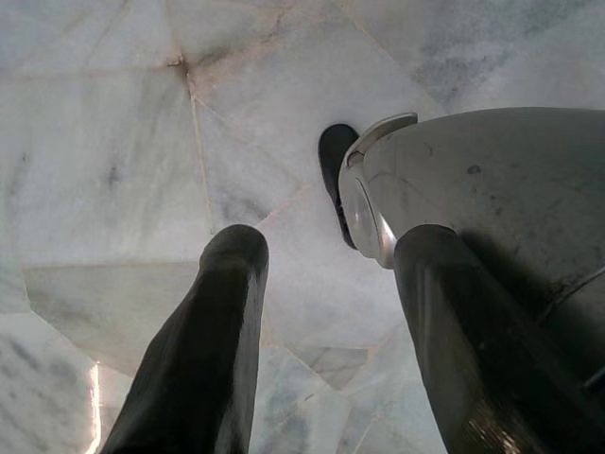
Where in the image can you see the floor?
column 113, row 141
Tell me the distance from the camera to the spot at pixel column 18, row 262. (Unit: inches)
Approximately 25.7 inches
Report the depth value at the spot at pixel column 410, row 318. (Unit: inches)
Approximately 3.4 inches
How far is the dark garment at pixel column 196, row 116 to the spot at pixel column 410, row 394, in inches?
Not in frame
